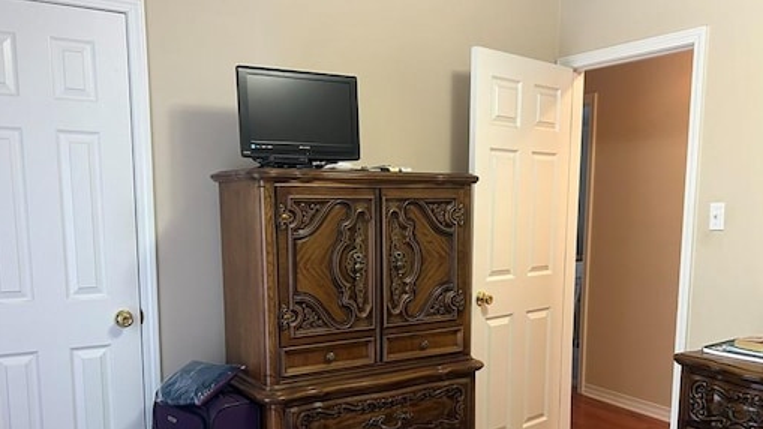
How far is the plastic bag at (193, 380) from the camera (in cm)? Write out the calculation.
Edge pixels: (156, 400), (240, 367)
True size: about 33.3 cm
Apparent size = sqrt((240 - 156)^2 + (400 - 367)^2) = 90 px
Focal length: about 710 px
Distance from the camera = focal length * true size / apparent size = 710 * 33.3 / 90 = 262.7 cm
